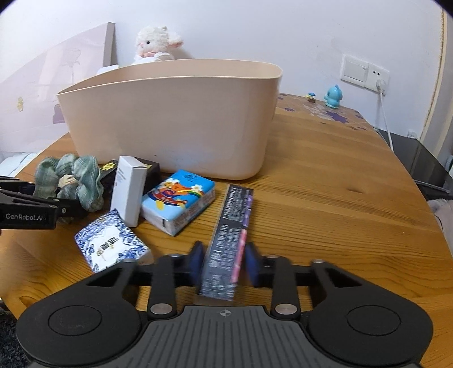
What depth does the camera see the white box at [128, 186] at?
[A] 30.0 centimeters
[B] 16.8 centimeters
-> [B] 16.8 centimeters
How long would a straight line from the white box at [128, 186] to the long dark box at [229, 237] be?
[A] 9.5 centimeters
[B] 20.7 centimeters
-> [A] 9.5 centimeters
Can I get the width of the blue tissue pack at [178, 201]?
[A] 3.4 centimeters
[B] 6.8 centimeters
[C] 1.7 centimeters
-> [B] 6.8 centimeters
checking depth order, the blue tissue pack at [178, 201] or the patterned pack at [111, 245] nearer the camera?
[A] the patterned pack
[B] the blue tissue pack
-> [A] the patterned pack
